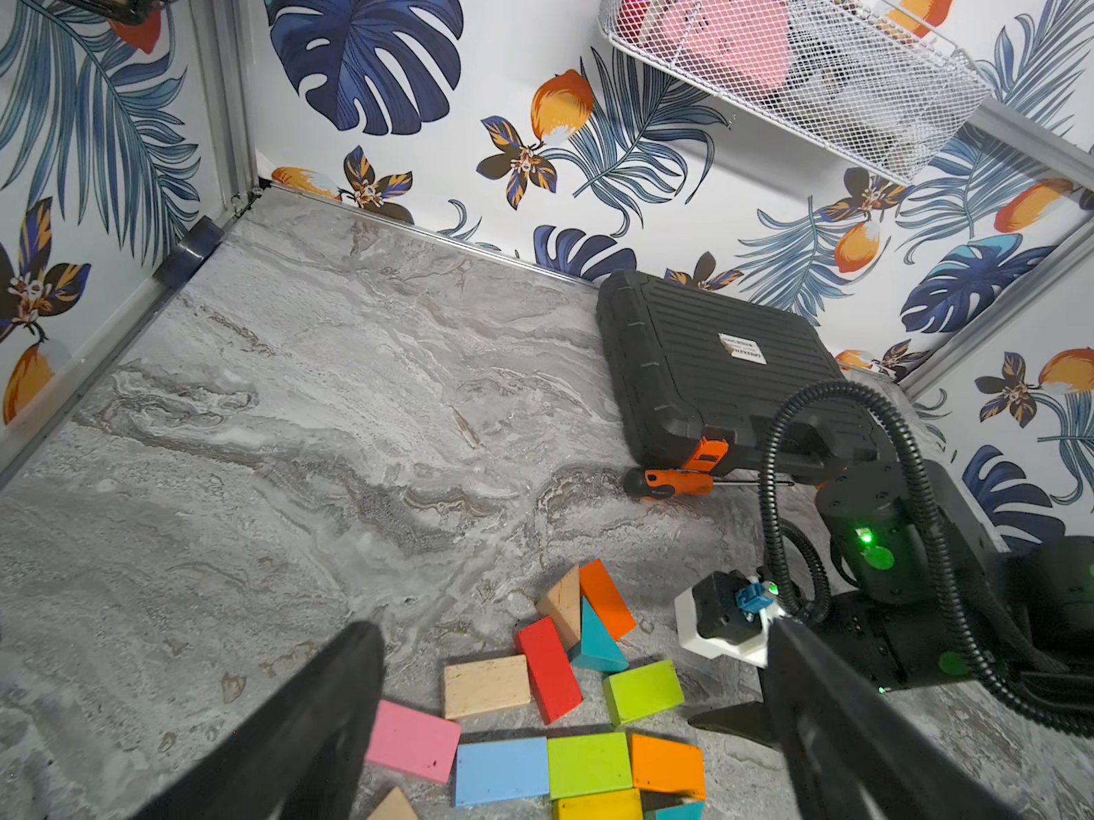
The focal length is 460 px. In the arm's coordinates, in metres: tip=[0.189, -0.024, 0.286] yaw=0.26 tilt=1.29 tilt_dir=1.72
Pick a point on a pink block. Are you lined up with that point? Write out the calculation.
Pink block: pixel (413, 738)
Spot straight below the gripper: (408, 807)
Gap right in the image: about -0.007 m
Gap up in the image: about 0.030 m
Image right, in the arm's axes = (cos(yaw), sin(yaw)) = (cos(0.26), sin(0.26)) = (0.966, 0.257)
Image up, in the arm's axes = (-sin(yaw), cos(yaw)) = (-0.257, 0.966)
Move = gap right * image right + gap up * image up = -0.007 * (0.966, 0.257) + 0.030 * (-0.257, 0.966) = (-0.014, 0.027) m
Target = tip + move = (0.189, -0.024) + (-0.014, 0.027) = (0.175, 0.003) m
Length of the move = sqrt((-0.014)^2 + 0.027^2) = 0.030 m
Lined up (within 0.02 m)? 0.030 >= 0.02, so no
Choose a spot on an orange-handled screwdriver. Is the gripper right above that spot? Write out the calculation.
Orange-handled screwdriver: pixel (675, 482)
Spot straight below the gripper: (408, 807)
Gap right in the image: about 0.207 m
Gap up in the image: about 0.250 m
Image right, in the arm's axes = (cos(yaw), sin(yaw)) = (cos(0.26), sin(0.26)) = (0.966, 0.257)
Image up, in the arm's axes = (-sin(yaw), cos(yaw)) = (-0.257, 0.966)
Move = gap right * image right + gap up * image up = 0.207 * (0.966, 0.257) + 0.250 * (-0.257, 0.966) = (0.136, 0.295) m
Target = tip + move = (0.189, -0.024) + (0.136, 0.295) = (0.325, 0.271) m
Length of the move = sqrt(0.136^2 + 0.295^2) = 0.325 m
Lined up (within 0.02 m)? 0.325 >= 0.02, so no
